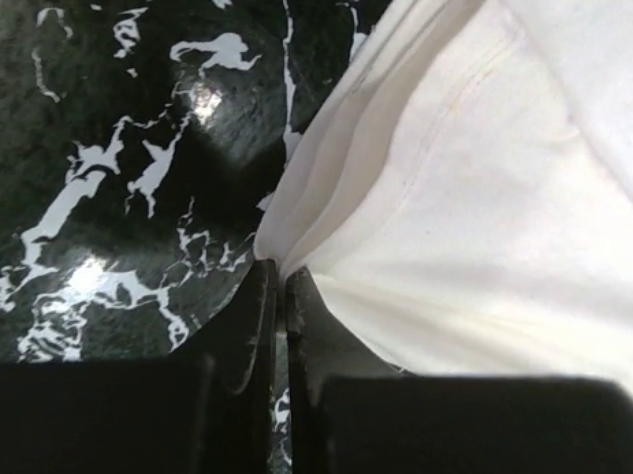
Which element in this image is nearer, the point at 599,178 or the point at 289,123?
the point at 289,123

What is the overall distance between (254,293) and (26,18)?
8.6cm

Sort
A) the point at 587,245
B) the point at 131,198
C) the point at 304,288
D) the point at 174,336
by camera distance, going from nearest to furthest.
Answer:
1. the point at 304,288
2. the point at 131,198
3. the point at 174,336
4. the point at 587,245

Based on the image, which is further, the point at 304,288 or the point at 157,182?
the point at 157,182

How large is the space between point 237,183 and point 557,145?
10.9 centimetres

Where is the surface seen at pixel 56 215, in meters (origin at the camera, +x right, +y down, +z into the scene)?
(-0.072, -0.006, 0.144)

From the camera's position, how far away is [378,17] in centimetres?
15.4

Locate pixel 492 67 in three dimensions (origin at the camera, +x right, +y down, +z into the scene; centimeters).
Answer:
(5.6, -5.4, 16.8)

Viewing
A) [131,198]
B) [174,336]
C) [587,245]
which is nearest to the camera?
[131,198]

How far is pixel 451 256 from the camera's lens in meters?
0.18

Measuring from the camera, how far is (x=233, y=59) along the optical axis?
0.14 meters

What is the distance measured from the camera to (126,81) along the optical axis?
136 mm

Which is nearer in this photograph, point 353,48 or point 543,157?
point 353,48

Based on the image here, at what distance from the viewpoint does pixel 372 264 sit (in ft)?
0.58

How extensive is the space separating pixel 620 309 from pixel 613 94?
86 millimetres

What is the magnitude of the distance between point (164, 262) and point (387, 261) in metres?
0.07

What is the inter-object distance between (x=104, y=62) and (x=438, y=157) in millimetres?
104

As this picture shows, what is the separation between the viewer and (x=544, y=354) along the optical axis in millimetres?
213

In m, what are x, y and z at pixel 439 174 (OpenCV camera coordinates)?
(0.040, -0.021, 0.174)

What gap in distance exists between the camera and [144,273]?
0.16m

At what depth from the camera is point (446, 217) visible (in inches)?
7.05

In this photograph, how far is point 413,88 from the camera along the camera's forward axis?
16.5 centimetres

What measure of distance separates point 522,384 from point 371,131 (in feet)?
0.45
